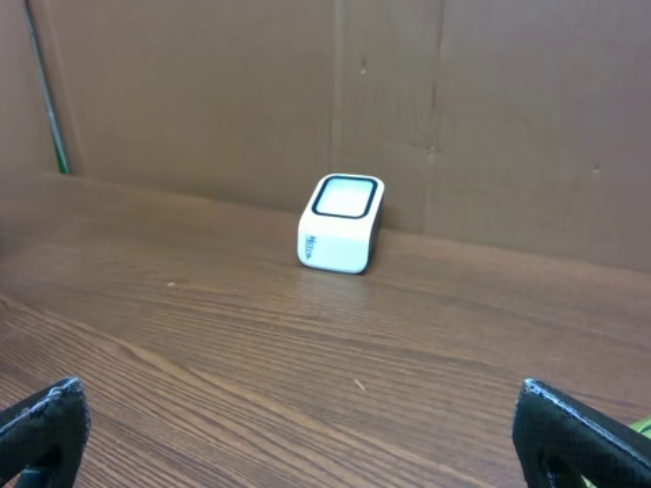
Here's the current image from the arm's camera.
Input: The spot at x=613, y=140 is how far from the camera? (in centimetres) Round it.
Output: It's 52 cm away.
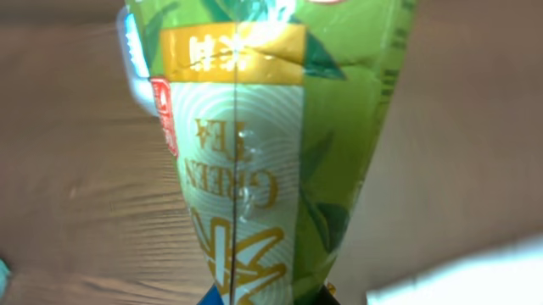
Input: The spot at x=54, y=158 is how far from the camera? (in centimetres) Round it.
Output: It's 39 cm away.
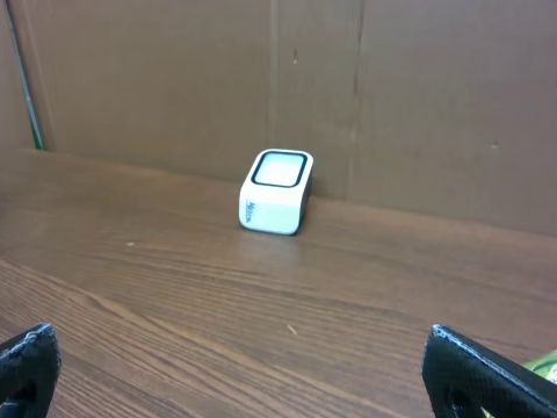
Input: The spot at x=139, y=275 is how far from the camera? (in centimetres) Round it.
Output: It's 45 cm away.
